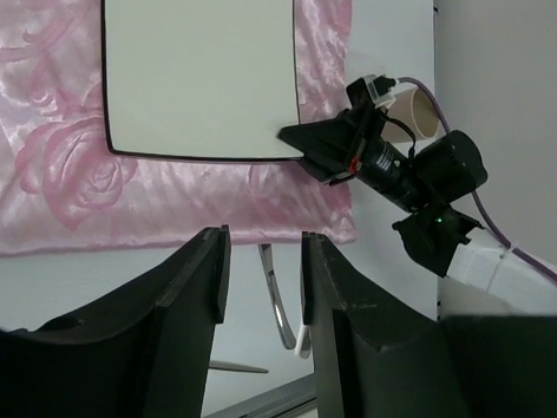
distance camera the spot at pixel (282,398) Answer: 61.8 cm
distance camera the spot at pixel (187,392) Answer: 10.4 cm
distance camera the spot at pixel (288,242) Answer: 59.3 cm
distance camera the spot at pixel (259,311) Answer: 58.5 cm
distance camera the spot at pixel (391,25) Answer: 78.5 cm
distance camera the spot at pixel (238,409) Answer: 56.6 cm
From this vantage point, how far off is the spot at pixel (440,113)? Answer: 67.7 cm
